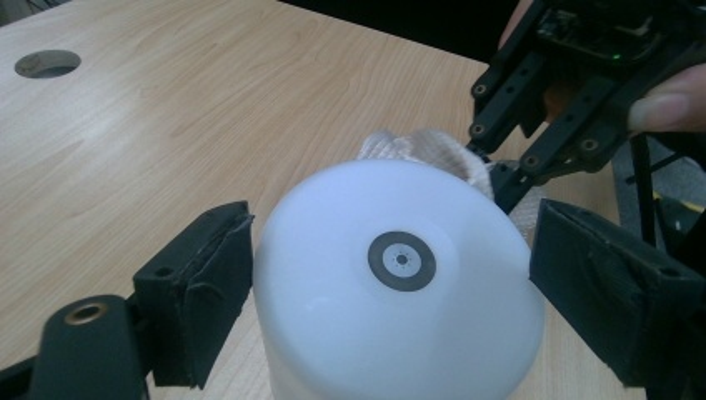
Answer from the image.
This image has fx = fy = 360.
distance from camera to the white cylinder at <400, 332> ... 77 mm.
extra depth of point <233, 349> over point <633, 105> ... 51 mm.
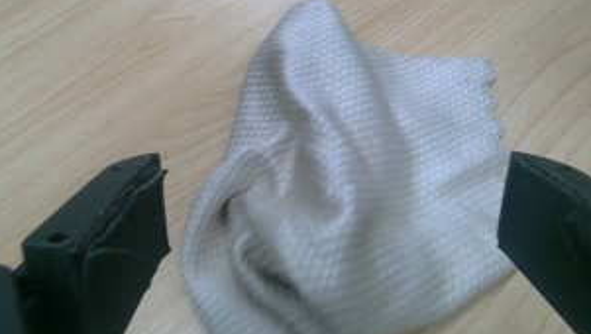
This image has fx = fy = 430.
distance from camera to the crumpled pale grey woven cloth at <352, 201> ... 148 mm.
extra depth of point <478, 321> over point <533, 213> ... 62 mm.
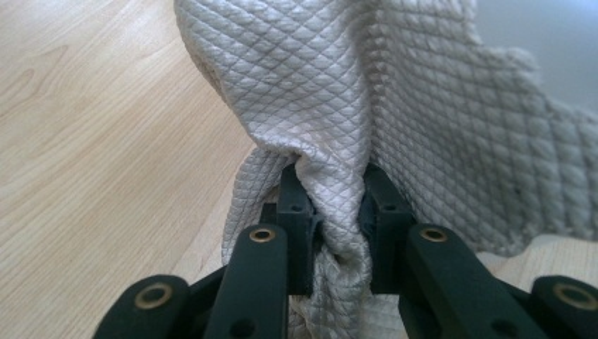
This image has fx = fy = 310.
distance from camera to the pale quilted cloth at <339, 106> ... 81 mm.
